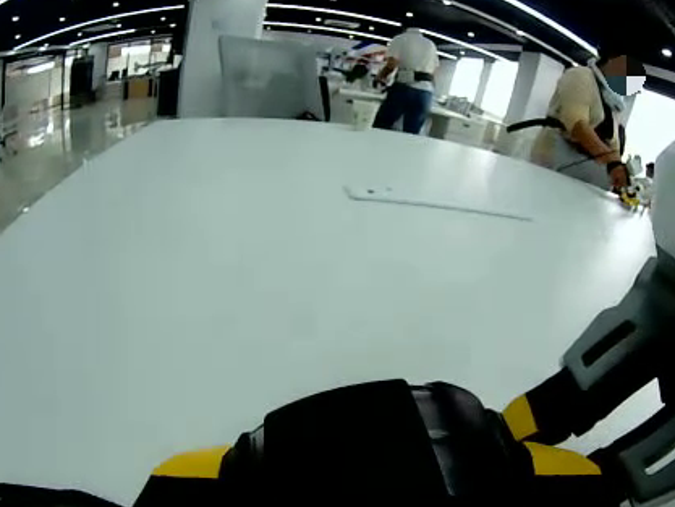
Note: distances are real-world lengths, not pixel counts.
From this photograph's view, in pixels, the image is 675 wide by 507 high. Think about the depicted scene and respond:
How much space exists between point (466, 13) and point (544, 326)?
5.89 metres

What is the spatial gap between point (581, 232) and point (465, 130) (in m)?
3.30

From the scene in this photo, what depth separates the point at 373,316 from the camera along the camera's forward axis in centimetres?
23.6

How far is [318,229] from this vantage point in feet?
1.12

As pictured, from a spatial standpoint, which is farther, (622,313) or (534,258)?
(534,258)

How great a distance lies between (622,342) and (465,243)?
0.919 feet

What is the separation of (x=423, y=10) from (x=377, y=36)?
3.640 ft

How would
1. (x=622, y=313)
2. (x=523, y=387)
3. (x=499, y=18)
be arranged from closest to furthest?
(x=622, y=313) → (x=523, y=387) → (x=499, y=18)

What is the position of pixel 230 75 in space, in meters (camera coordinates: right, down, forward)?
(-0.347, -0.558, 0.932)

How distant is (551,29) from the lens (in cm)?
364.7

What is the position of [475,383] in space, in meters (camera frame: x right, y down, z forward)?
(0.085, 0.080, 0.190)

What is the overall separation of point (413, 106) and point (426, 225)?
2.58 m

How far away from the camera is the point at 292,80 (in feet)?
3.72

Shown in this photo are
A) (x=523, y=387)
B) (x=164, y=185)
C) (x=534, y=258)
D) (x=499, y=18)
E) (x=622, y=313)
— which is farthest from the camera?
(x=499, y=18)

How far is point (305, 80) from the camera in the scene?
1.18m

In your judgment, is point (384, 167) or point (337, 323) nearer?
point (337, 323)

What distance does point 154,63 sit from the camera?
421.6 centimetres

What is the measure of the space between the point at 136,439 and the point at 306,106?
4.168 feet

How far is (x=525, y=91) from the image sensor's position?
16.073 ft

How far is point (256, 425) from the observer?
0.15 metres

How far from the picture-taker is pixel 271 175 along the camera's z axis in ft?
1.54

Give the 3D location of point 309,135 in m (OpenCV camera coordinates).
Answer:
(-0.069, -0.276, 0.767)

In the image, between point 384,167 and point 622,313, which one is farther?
point 384,167
